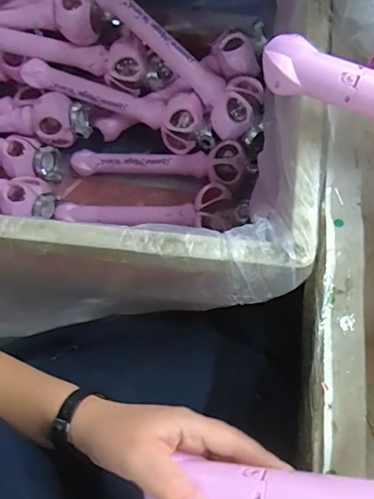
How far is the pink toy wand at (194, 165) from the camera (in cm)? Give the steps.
Edges: (70, 163), (247, 163)
Physical size ≈ 33.2 cm
Size in pixels = 247 - 70 = 177 px
Focal length ≈ 450 px
Depth = focal length · physical size / size in pixels = 450 · 33.2 / 177 = 84.4 cm
